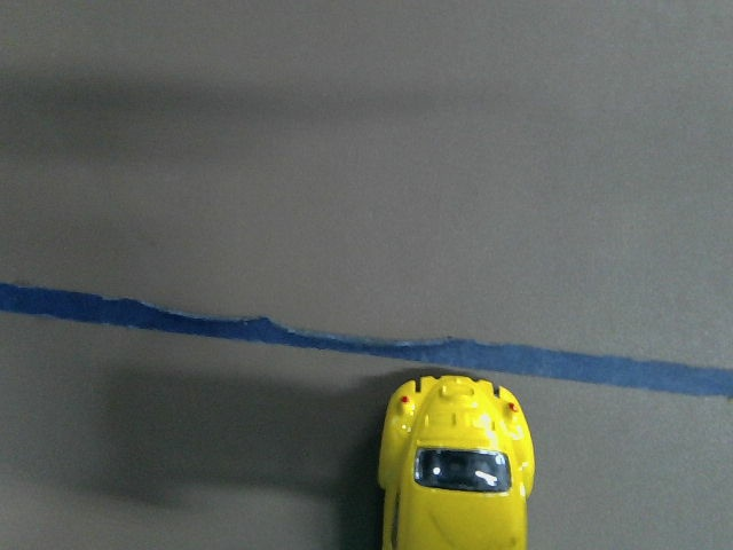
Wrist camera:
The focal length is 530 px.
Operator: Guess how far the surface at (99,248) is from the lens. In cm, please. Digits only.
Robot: 18.7
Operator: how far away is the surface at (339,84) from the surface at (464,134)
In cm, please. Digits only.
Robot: 4.6
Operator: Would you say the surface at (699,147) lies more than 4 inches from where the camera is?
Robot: Yes
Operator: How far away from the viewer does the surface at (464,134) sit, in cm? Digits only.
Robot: 18.0
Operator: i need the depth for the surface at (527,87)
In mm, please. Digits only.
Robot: 178
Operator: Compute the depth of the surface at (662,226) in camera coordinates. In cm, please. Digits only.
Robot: 17.6
